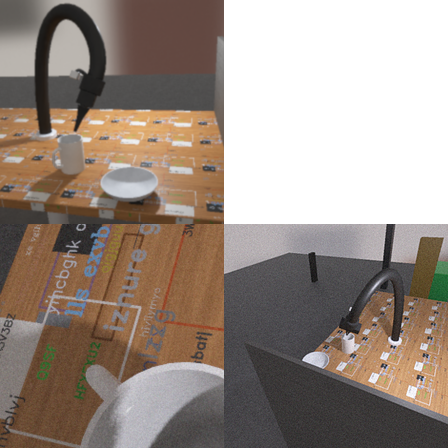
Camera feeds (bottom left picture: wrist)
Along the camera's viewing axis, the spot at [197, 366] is 7.7 inches out.
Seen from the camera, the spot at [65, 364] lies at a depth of 13.6 inches.
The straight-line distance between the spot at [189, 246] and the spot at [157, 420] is 5.8 inches.
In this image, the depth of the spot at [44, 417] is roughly 13.2 inches.
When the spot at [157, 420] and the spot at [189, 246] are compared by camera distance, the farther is the spot at [189, 246].
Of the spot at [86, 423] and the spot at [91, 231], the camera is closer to the spot at [86, 423].
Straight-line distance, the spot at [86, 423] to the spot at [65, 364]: 1.8 inches.
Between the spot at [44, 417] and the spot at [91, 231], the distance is 5.6 inches.
